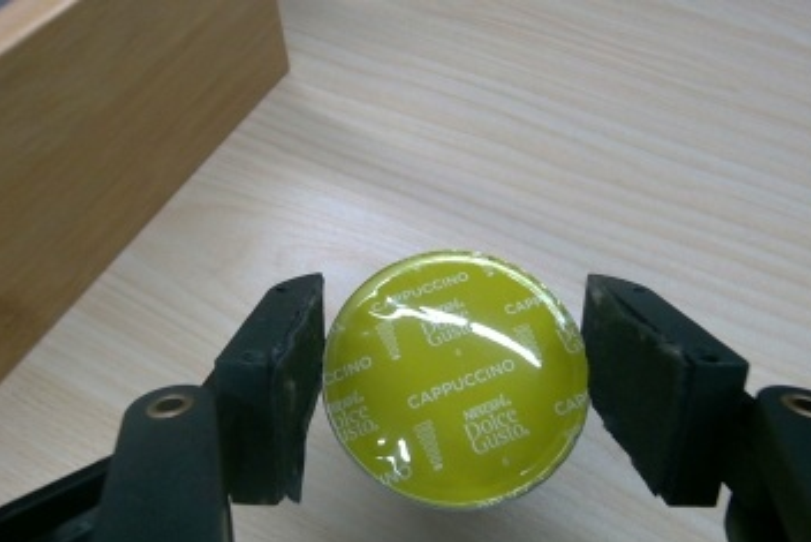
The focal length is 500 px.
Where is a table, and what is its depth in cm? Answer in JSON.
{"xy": [669, 139], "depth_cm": 21.4}
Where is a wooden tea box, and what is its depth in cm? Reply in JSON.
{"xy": [61, 162], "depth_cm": 13.9}
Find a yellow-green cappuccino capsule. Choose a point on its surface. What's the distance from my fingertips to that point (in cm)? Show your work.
Where the fingertips would meet: pixel (448, 305), depth ≈ 11.2 cm
Yellow-green cappuccino capsule: pixel (455, 377), depth ≈ 8.6 cm
Forward = object depth - fingertip depth = 8.6 - 11.2 = -2.6 cm
Right of the fingertips ≈ -0.1 cm
Down from the fingertips ≈ 1.1 cm
Distance = sqrt(forward^2 + right^2 + down^2) = sqrt((-2.6)^2 + (-0.1)^2 + 1.1^2) = 2.8 cm
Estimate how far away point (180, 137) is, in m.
0.179
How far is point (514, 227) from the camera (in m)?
0.187
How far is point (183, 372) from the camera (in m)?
0.154
